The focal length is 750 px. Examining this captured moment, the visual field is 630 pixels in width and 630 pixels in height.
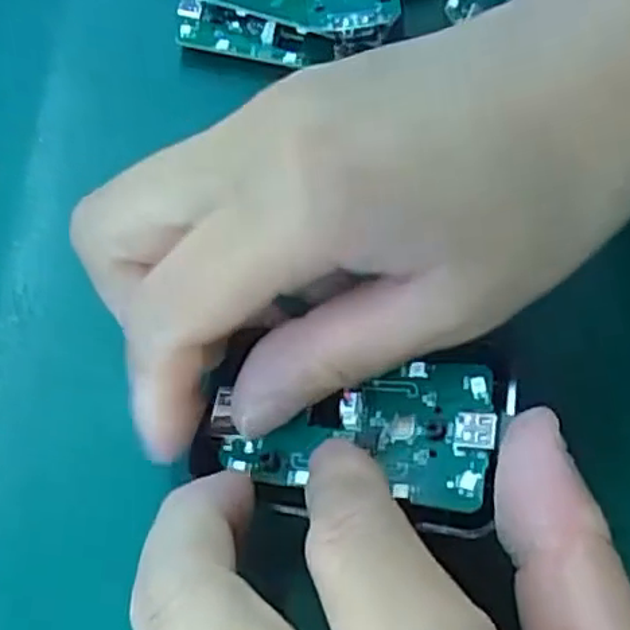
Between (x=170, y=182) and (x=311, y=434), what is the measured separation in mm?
64

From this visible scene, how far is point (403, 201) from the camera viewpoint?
5.25 inches

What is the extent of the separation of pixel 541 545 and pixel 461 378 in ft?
0.134

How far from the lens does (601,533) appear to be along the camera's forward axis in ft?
0.445

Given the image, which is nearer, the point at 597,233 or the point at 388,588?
the point at 388,588

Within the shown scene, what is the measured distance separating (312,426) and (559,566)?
6.0 centimetres

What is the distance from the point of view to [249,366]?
15.7 centimetres

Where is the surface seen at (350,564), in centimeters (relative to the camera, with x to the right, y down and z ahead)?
(0.5, 3.8, 11.6)

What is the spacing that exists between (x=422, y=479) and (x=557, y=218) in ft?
0.193

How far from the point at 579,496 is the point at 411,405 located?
1.59 inches

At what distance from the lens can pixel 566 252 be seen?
150 mm

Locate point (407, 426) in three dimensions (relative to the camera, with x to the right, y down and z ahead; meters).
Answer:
(0.020, 0.024, 0.164)

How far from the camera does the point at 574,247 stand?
0.150 meters

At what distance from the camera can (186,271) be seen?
0.137 meters

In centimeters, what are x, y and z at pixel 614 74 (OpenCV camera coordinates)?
(5.9, -4.8, 15.2)

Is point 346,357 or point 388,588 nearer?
point 388,588

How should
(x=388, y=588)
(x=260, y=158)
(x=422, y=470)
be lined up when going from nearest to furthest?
(x=388, y=588) → (x=260, y=158) → (x=422, y=470)

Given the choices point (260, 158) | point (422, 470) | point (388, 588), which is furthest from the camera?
point (422, 470)

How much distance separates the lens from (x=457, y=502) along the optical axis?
15.2 cm

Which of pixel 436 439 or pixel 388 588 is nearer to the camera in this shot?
pixel 388 588

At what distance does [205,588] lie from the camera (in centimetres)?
11.3

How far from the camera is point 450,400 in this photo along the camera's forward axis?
6.44 inches
